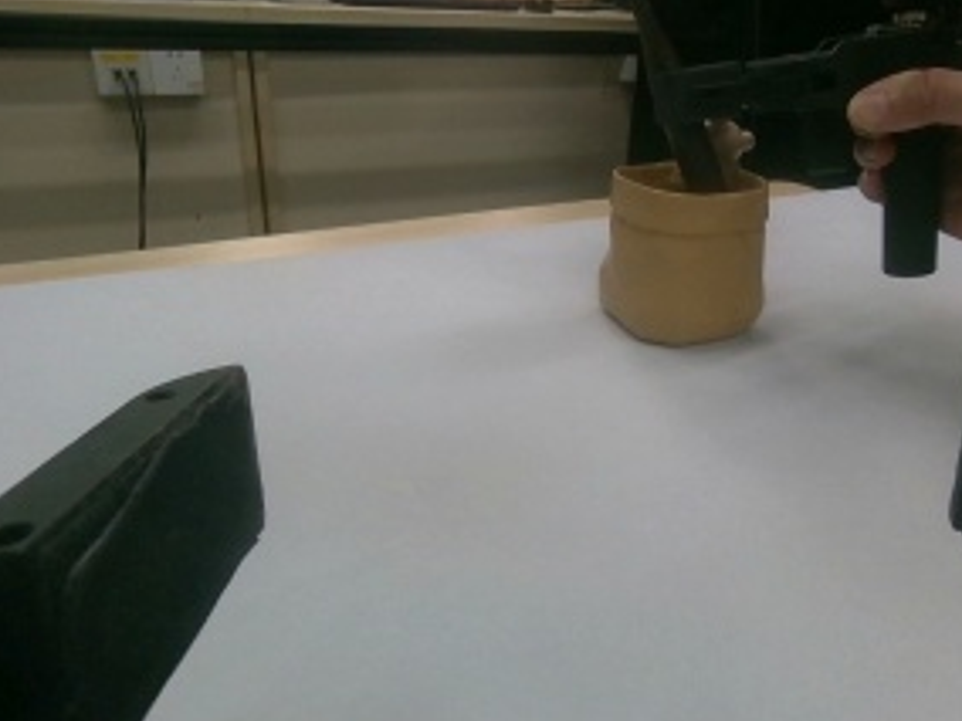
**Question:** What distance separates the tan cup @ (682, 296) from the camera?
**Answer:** 34.8 centimeters

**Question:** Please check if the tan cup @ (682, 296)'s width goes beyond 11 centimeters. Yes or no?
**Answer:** No

